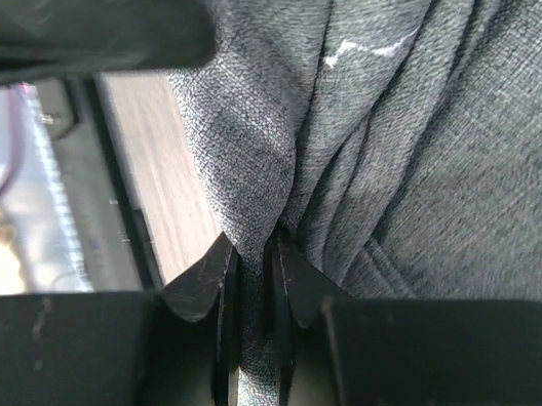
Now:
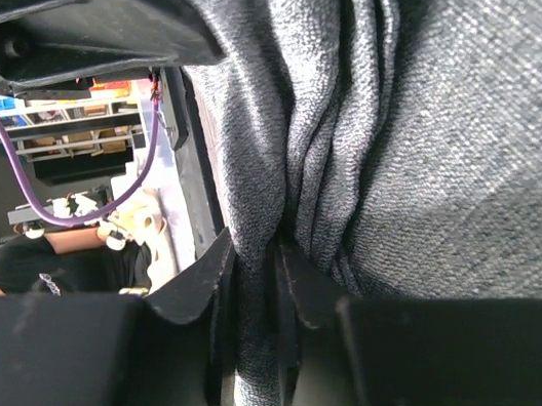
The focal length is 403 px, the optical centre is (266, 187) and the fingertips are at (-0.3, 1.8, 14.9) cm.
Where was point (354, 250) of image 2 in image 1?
[390, 231]
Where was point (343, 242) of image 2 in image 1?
[379, 225]
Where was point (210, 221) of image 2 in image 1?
[117, 224]
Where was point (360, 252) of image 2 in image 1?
[401, 231]
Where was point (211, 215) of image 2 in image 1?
[121, 216]
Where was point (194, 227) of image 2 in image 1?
[83, 231]
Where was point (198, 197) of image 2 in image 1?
[94, 196]
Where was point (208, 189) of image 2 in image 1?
[117, 186]
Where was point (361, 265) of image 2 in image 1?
[403, 243]
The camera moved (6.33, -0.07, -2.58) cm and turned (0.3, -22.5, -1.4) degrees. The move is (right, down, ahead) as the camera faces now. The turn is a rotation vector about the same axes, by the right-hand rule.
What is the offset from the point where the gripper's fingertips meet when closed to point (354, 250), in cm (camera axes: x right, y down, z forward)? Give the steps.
Same point in image 1: (390, 231)
Lens distortion: small
With the camera's turn undone = (390, 231) rotated by (-0.3, 22.5, 1.4) degrees = (598, 250)
Parallax in x = 598 - 354 = 244 px
Pixels from centre = 598 - 266 = 332 px
Depth = (focal length * move right - pixels from centre * move ahead) / parallax = (403 * 6.33 - 332 * (-2.58)) / 244 = (2550.99 - (-856.56)) / 244 = 3407.55 / 244 = 14.0 cm
Right of the camera = (x - centre x) * depth / focal length = (354 - 266) * 14.0 / 403 = 3.1 cm
Down from the camera = (y - centre y) * depth / focal length = (250 - 187) * 14.0 / 403 = 2.2 cm
From the fingertips = (right, down, depth) - fingertips = (3.1, 2.2, 14.0) - (-0.3, 1.8, 14.9) = (3.4, 0.4, -0.9) cm
If I closed now, would that point be between the fingertips? maybe
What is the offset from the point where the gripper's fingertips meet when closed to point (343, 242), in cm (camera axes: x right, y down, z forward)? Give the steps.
Same point in image 1: (379, 225)
Lens distortion: small
With the camera's turn undone = (379, 225) rotated by (-0.3, 22.5, 1.4) degrees = (581, 242)
Parallax in x = 581 - 343 = 238 px
Pixels from centre = 581 - 266 = 315 px
Depth = (focal length * move right - pixels from centre * move ahead) / parallax = (403 * 6.33 - 315 * (-2.58)) / 238 = (2550.99 - (-812.7)) / 238 = 3363.69 / 238 = 14.1 cm
Right of the camera = (x - centre x) * depth / focal length = (343 - 266) * 14.1 / 403 = 2.7 cm
Down from the camera = (y - centre y) * depth / focal length = (242 - 187) * 14.1 / 403 = 1.9 cm
From the fingertips = (right, down, depth) - fingertips = (2.7, 1.9, 14.1) - (-0.3, 1.8, 14.9) = (3.0, 0.1, -0.8) cm
If I closed now, would that point be between the fingertips? maybe
